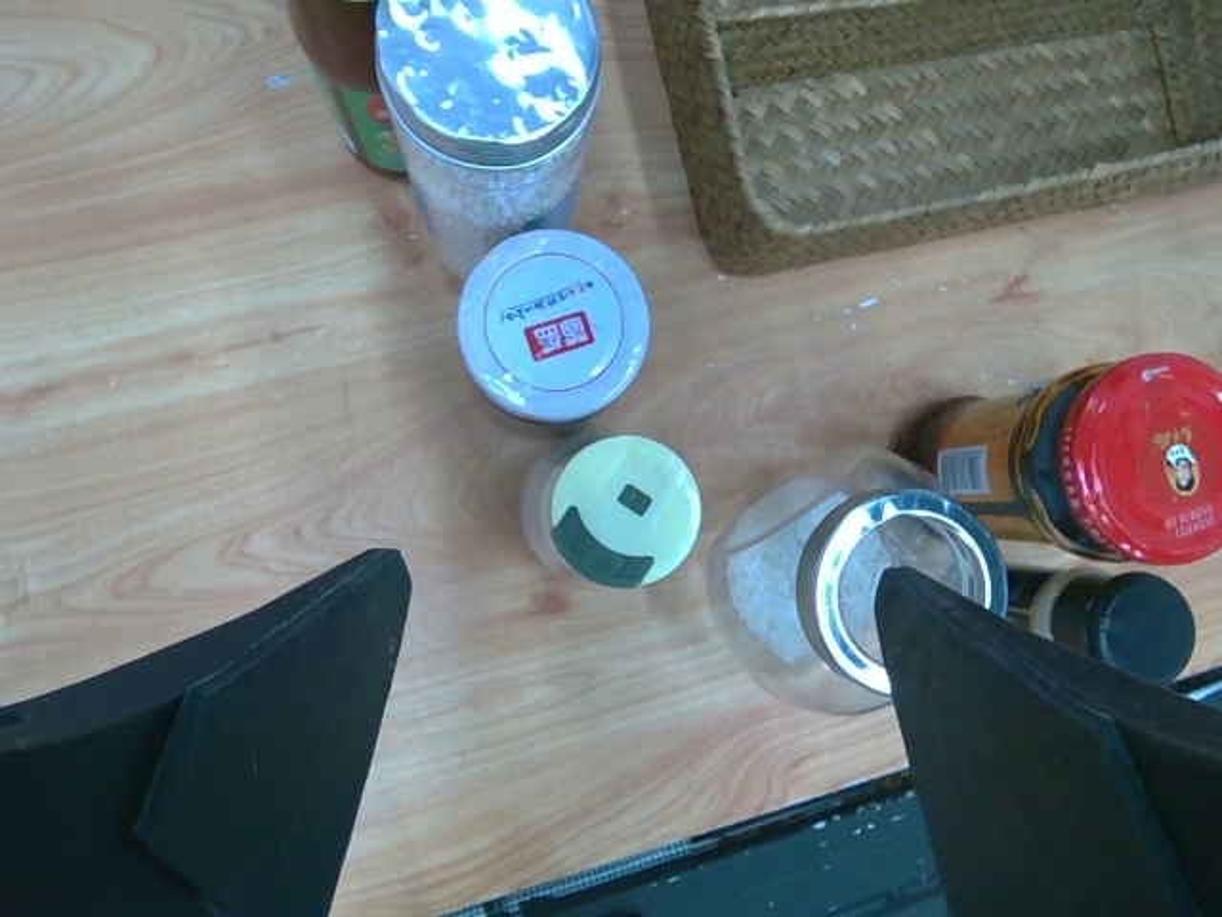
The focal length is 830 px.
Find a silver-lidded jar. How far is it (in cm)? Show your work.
Pixel: (487, 62)
Edges: (398, 139), (585, 139)
Span in pixels = 585 − 398 = 187 px
True span ≈ 5.0 cm
Depth = focal length × true span ÷ span in pixels = 830 × 5.0 ÷ 187 = 22.2 cm
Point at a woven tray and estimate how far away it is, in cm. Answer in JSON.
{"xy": [892, 123], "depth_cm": 38.3}
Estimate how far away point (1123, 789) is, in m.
0.069
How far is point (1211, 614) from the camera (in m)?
0.402
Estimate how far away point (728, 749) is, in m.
0.363
